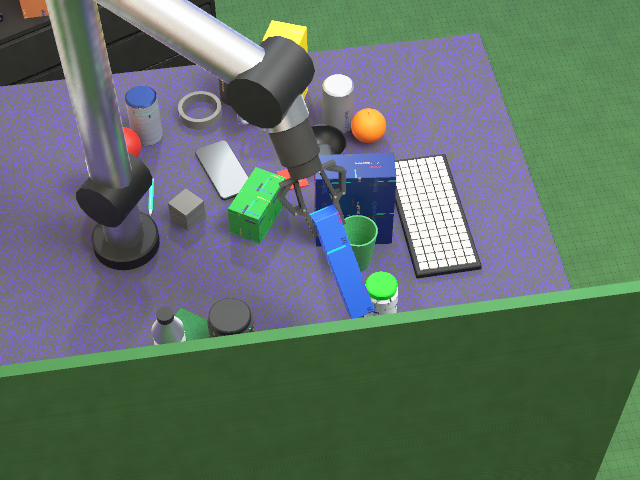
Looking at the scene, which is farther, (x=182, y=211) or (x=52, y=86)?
(x=52, y=86)

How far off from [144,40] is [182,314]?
1.258 meters

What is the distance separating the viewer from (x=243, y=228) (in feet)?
7.521

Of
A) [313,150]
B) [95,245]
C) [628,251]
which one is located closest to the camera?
[313,150]

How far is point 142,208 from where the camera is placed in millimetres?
2367

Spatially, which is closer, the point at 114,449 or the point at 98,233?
the point at 114,449

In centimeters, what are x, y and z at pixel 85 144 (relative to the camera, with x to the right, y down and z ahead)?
(-41.2, -16.8, 203.6)

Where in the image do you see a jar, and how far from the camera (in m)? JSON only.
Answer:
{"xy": [382, 293], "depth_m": 2.113}

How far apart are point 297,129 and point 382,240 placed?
0.529 m

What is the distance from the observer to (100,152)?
6.688ft

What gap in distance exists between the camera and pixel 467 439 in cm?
205.9

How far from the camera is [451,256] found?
2.267 metres

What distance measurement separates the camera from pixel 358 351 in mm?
1772

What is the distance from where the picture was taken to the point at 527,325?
1791 millimetres

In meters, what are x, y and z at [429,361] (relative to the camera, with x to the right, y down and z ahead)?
(0.173, 0.192, 1.829)

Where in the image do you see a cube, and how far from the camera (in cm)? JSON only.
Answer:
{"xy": [186, 209], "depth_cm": 229.9}

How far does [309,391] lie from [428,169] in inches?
28.75

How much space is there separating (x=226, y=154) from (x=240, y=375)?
2.564ft

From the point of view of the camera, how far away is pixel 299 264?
7.472 feet
